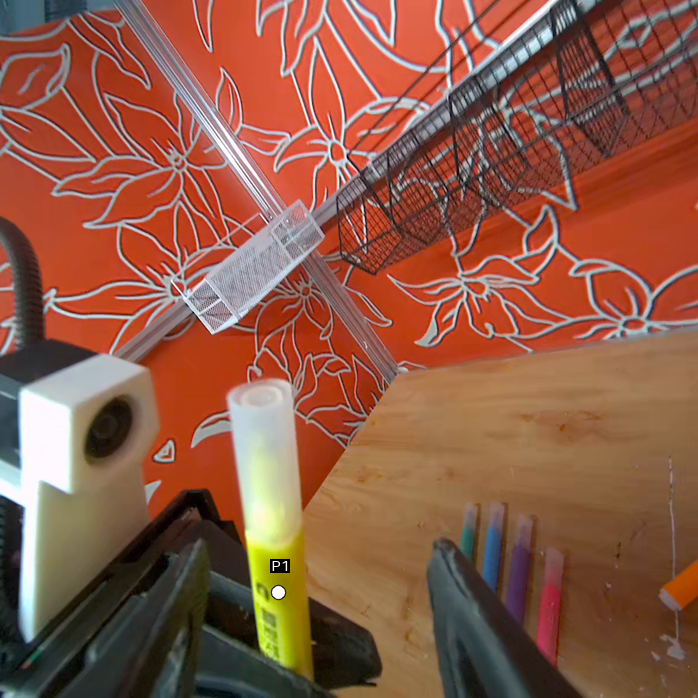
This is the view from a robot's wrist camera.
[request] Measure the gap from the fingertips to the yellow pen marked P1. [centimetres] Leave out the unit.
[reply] 1.7
